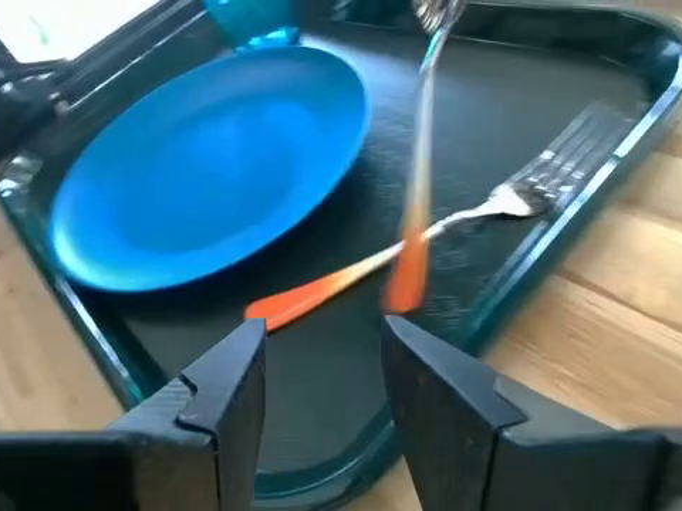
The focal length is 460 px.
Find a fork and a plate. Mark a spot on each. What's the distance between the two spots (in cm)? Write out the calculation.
Fork: pixel (527, 196), depth ≈ 23.7 cm
Plate: pixel (199, 176), depth ≈ 34.4 cm
Gap in the image plane ≈ 19.1 cm
Depth gap = 34.4 - 23.7 = 10.7 cm
Distance = √(gap in the image plane² + depth gap²) = √(19.1² + 10.7²) = 21.9 cm
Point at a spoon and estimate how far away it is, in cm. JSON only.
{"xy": [405, 278], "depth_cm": 23.2}
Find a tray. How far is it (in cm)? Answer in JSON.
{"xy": [537, 58], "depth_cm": 30.4}
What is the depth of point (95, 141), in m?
0.390
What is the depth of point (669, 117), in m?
0.214
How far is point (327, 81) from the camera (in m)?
0.339
